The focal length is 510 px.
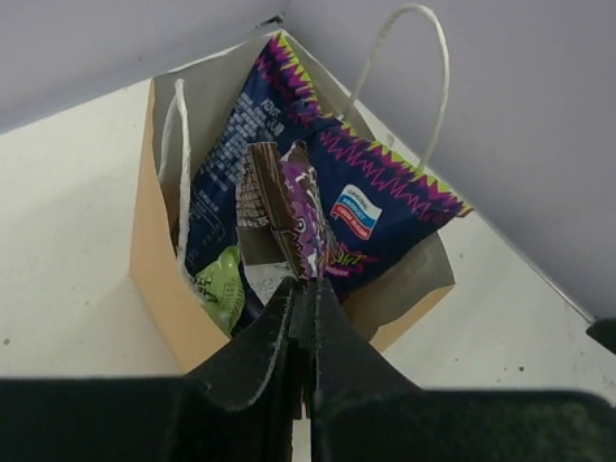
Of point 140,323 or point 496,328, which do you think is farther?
point 496,328

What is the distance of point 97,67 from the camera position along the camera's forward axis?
62.2 centimetres

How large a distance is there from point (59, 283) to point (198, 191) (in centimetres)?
21.8

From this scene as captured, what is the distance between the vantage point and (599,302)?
695 millimetres

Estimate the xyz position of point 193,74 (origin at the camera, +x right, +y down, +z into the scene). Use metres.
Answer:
(-0.071, -0.098, 0.320)

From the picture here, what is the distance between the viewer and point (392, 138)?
737 mm

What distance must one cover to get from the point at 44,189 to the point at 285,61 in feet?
1.085

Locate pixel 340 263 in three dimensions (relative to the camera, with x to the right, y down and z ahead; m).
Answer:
(0.018, 0.018, 0.280)

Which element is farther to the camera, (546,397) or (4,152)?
(4,152)

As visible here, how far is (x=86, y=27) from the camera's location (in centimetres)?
56.9

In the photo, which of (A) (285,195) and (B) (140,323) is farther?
(B) (140,323)

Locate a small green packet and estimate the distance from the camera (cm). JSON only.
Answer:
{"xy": [220, 284], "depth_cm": 30.1}

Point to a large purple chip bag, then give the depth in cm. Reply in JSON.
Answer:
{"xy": [349, 191], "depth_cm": 28.3}

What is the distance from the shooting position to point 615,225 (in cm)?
62.5

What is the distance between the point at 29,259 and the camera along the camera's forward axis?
49.6cm

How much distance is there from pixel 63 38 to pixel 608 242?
70.0cm

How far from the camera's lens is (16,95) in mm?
564

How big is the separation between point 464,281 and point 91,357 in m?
0.427

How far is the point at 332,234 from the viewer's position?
11.02 inches
